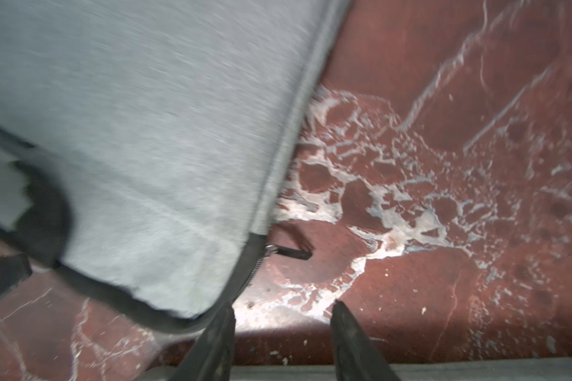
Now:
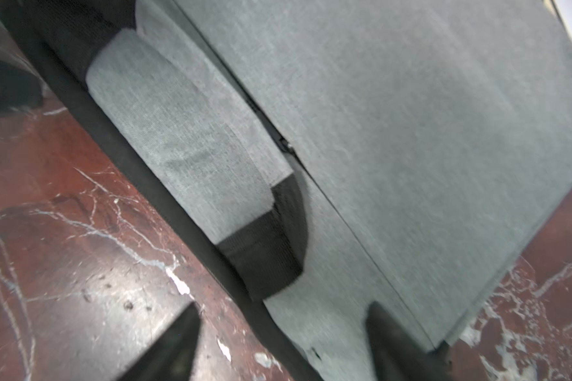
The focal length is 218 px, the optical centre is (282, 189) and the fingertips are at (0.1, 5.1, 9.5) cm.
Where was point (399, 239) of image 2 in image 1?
[147, 162]
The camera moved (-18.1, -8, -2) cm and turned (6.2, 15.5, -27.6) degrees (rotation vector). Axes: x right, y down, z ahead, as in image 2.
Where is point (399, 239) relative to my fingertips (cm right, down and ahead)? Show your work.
Same point in image 1: (147, 162)
Lens distortion: small
With the camera's turn undone = (147, 162) rotated by (-6.2, -15.5, 27.6) degrees = (85, 95)
Disparity in x = 85 - 399 = -314 px
Pixels from centre = 85 - 282 = -197 px
Depth = (focal length * move right - pixels from centre * move ahead) / disparity = (218 * (-18.1) - (-197) * (-2)) / (-314) = (-3945.8 - 394) / (-314) = -4339.8 / (-314) = 13.8 cm
Right of the camera ≈ 7.5 cm
Down from the camera ≈ 3.0 cm
From the fingertips = (right, down, depth) - fingertips = (7.5, 3.0, 13.8) - (0.1, 5.1, 9.5) = (7.4, -2.1, 4.3) cm
Between the fingers? no
